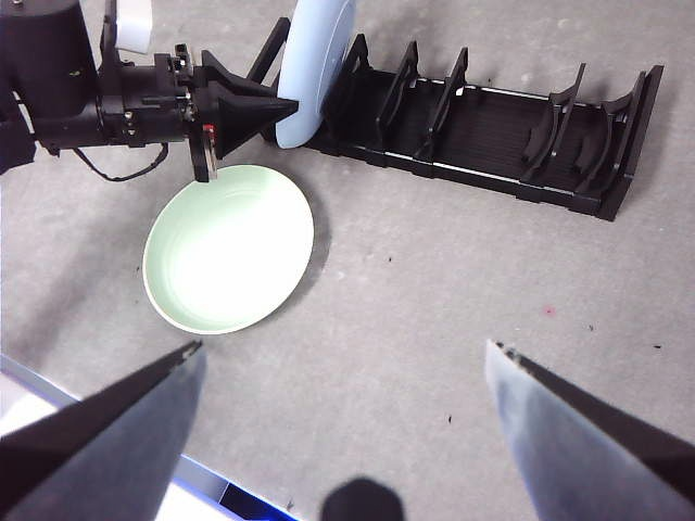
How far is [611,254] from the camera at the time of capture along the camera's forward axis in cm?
45.3

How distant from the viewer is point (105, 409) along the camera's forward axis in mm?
89

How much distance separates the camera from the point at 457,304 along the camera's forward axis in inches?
18.51

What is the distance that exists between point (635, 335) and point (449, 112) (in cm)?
29.1

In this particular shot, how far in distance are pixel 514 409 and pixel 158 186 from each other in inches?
23.29

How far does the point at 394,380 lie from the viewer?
0.46 metres

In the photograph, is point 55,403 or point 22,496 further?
point 55,403

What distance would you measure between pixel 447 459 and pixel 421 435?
0.095 feet

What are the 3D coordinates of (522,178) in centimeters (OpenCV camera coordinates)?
(16.1, -7.8, 47.4)

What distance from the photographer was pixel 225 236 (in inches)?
22.23

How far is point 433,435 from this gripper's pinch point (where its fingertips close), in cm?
33.3

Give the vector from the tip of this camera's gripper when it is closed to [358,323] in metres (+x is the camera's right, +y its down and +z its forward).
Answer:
(0.003, 0.039, 0.354)

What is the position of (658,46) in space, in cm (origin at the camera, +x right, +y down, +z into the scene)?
(32.0, -22.6, 51.9)

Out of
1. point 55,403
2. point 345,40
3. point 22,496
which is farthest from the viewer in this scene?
point 55,403

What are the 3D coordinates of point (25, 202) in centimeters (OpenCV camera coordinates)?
(-44.6, -7.6, 66.3)

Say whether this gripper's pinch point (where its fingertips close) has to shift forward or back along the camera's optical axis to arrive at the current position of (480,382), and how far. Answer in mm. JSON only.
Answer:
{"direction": "forward", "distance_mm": 306}

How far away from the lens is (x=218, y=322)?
1.713 feet

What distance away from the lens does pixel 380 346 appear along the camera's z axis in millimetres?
474

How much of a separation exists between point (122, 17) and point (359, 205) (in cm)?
27.5

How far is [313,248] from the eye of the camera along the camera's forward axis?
0.53 meters

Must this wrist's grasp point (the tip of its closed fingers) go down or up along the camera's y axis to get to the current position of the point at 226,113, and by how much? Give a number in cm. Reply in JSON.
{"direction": "up", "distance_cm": 15.2}

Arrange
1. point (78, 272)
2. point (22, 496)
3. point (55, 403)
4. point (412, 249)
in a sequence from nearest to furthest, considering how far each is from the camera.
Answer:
point (22, 496) < point (412, 249) < point (55, 403) < point (78, 272)

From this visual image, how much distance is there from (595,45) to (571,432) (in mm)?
562

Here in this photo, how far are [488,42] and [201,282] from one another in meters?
0.43

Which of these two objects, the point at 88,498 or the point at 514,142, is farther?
the point at 514,142

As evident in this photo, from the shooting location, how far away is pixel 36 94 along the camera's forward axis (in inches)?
14.21

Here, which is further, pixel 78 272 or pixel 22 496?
pixel 78 272
